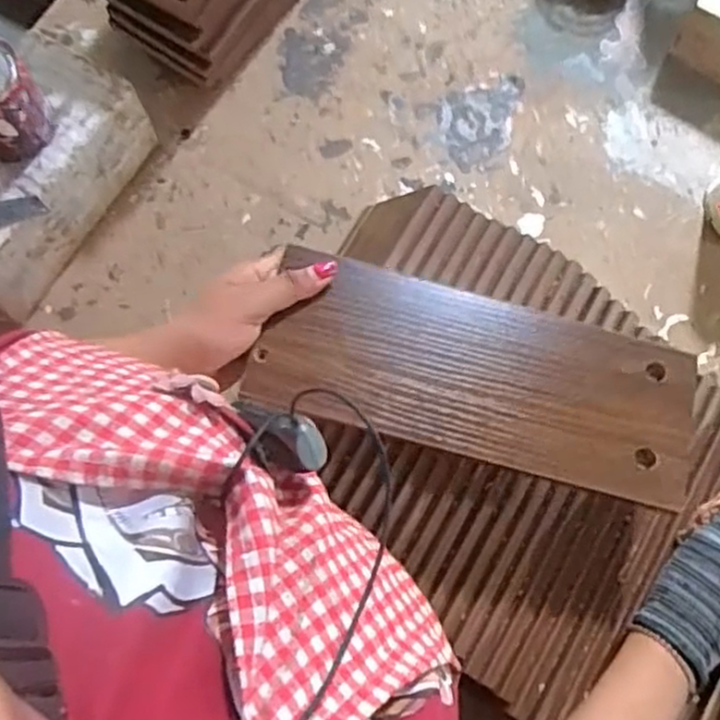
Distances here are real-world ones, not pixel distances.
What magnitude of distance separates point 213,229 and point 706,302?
1.574 ft

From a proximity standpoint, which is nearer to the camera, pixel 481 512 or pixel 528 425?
pixel 528 425

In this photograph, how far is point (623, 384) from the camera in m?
0.500

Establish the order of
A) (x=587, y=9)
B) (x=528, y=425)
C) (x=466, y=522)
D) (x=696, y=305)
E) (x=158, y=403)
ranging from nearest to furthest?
(x=158, y=403), (x=528, y=425), (x=466, y=522), (x=696, y=305), (x=587, y=9)

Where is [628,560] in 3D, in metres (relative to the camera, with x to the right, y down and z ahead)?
(0.198, 0.148, 0.528)

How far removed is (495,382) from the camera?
488mm

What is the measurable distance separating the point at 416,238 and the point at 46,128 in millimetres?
315

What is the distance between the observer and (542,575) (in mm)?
527

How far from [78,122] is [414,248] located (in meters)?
0.306

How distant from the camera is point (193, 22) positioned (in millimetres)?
650

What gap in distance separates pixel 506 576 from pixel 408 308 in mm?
209

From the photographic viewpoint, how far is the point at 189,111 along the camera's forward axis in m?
0.746

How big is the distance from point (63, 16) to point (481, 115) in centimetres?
46.0

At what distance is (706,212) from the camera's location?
0.730 metres

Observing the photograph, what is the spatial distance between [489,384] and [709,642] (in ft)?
0.719

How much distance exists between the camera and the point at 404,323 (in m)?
0.489

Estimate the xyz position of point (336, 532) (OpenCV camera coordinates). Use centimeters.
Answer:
(-1.0, 7.3, 30.5)

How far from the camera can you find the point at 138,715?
7.85 inches

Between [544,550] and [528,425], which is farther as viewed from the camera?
[544,550]

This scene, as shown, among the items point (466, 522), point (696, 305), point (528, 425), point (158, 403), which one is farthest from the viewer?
point (696, 305)

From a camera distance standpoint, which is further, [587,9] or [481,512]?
[587,9]

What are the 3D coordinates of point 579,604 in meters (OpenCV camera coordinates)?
(0.160, 0.177, 0.521)

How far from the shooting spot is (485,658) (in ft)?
1.660
